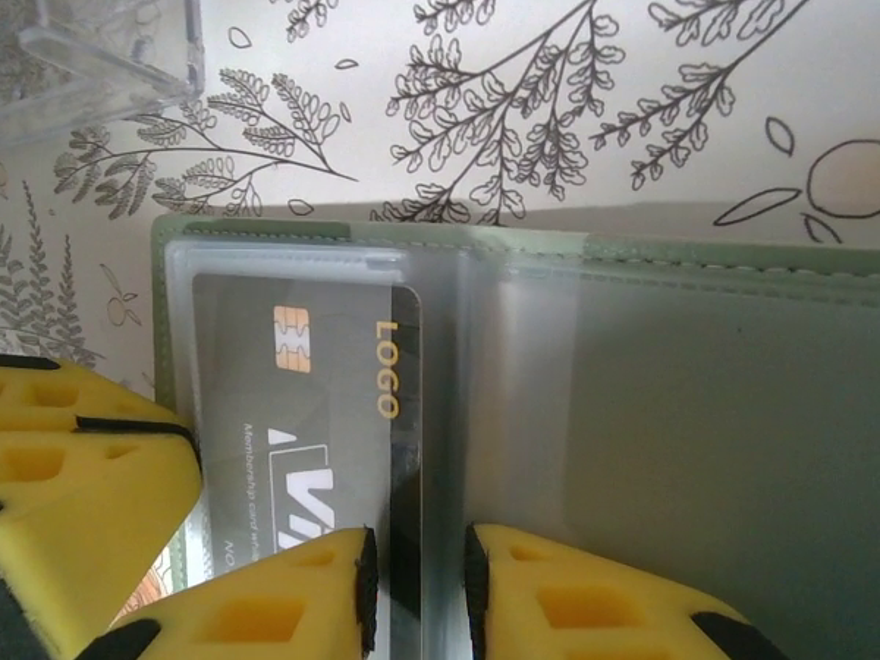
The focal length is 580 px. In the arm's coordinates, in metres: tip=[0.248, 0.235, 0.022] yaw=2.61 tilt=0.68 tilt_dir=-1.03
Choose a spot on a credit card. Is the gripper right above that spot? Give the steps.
Credit card: pixel (310, 408)
Going straight down, the gripper lands at: (423, 551)
Error right in the picture ~ -0.022 m
Error up in the picture ~ 0.022 m
Picture right, in the arm's axes = (cos(yaw), sin(yaw)) = (cos(2.61), sin(2.61)) = (-0.862, 0.507)
Picture up, in the arm's axes = (-sin(yaw), cos(yaw)) = (-0.507, -0.862)
Move = error right * picture right + error up * picture up = -0.022 * (-0.862, 0.507) + 0.022 * (-0.507, -0.862) = (0.008, -0.030) m
Target = tip + move = (0.248, 0.235) + (0.008, -0.030) = (0.256, 0.205) m
Length of the move = sqrt(0.008**2 + (-0.030)**2) = 0.031 m
Lined up (within 0.02 m)? 0.031 >= 0.02, so no
